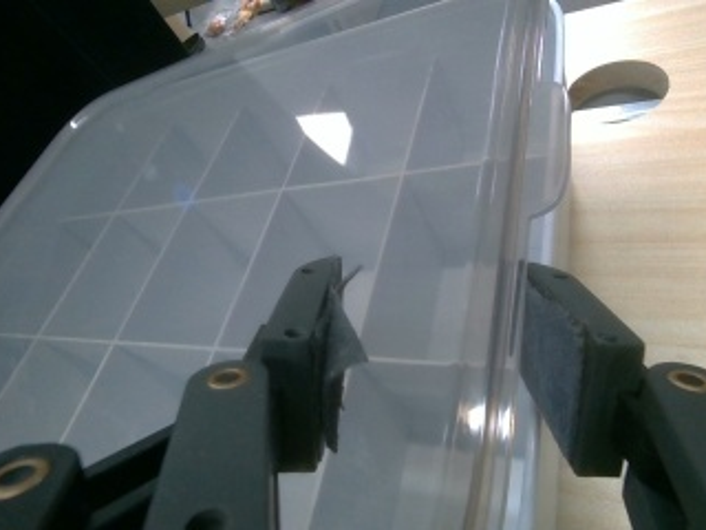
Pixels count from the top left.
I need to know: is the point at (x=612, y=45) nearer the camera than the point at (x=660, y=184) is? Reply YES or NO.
NO
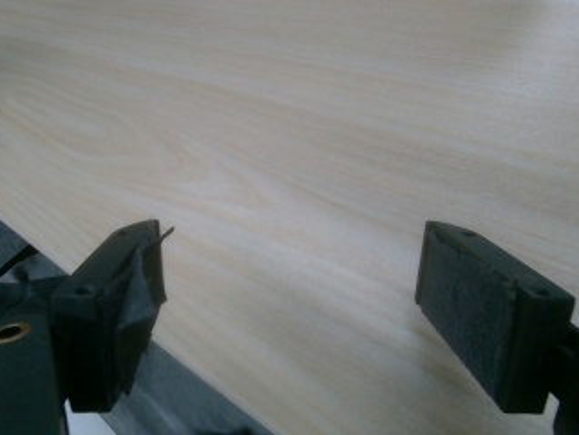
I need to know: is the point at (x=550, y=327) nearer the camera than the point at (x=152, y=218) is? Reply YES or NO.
YES
